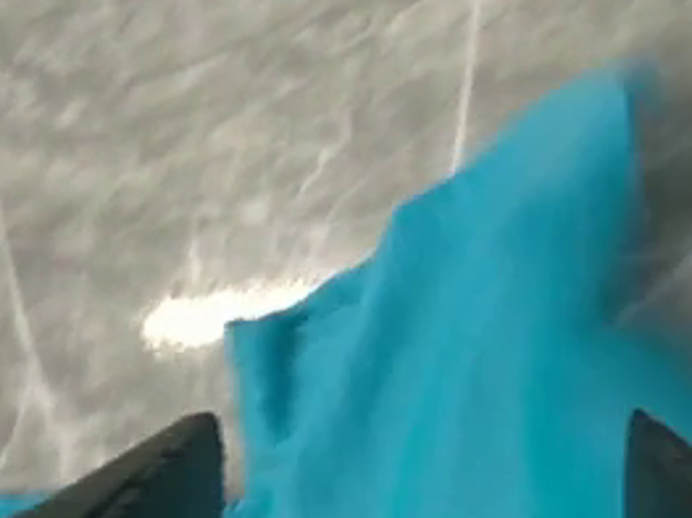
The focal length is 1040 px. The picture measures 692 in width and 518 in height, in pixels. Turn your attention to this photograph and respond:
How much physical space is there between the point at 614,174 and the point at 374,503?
0.099 metres

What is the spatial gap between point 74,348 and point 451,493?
0.423 feet

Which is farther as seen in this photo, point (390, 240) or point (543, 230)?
point (390, 240)

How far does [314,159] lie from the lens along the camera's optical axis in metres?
0.279

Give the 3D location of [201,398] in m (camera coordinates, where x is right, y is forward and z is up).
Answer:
(-0.040, 0.294, -0.039)

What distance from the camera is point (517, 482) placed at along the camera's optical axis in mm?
236

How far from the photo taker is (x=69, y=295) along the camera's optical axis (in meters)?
0.314

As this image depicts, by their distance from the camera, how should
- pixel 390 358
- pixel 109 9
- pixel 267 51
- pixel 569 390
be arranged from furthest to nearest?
pixel 109 9, pixel 267 51, pixel 390 358, pixel 569 390

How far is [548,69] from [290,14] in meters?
0.073

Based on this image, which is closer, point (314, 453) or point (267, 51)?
point (314, 453)

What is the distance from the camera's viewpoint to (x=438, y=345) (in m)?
0.247

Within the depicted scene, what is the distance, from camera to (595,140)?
0.751 feet

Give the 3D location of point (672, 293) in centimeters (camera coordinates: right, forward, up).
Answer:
(7.7, 23.7, -0.8)

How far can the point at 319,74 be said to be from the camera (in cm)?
27.8

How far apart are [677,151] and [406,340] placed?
0.079 metres

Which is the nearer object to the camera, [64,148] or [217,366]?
[217,366]

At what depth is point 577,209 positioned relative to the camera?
0.228 m

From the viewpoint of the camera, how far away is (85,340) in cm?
31.1

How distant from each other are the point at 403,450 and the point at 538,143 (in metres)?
0.081

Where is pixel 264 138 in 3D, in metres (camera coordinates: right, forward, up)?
(-0.021, 0.286, 0.032)

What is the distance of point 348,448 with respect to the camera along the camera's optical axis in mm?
258

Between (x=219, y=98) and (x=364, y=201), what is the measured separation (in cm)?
5.2

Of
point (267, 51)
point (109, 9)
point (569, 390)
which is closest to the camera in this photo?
point (569, 390)
